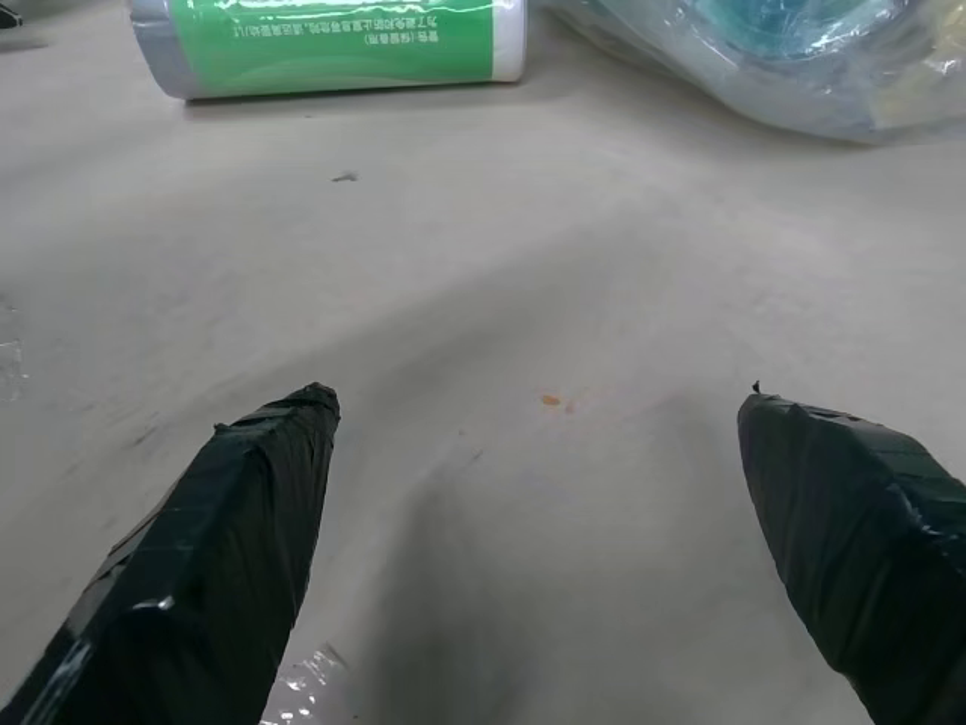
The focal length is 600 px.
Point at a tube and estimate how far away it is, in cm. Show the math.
Position in the image: (325, 43)
Opposite edges: (141, 50), (524, 50)
Size in pixels = 524 - 141 = 383 px
Physical size ≈ 14.5 cm
Distance from the camera = focal length * physical size / size in pixels = 600 * 14.5 / 383 = 22.7 cm
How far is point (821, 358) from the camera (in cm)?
13.9
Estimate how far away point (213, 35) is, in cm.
22.1
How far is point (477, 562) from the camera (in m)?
0.11
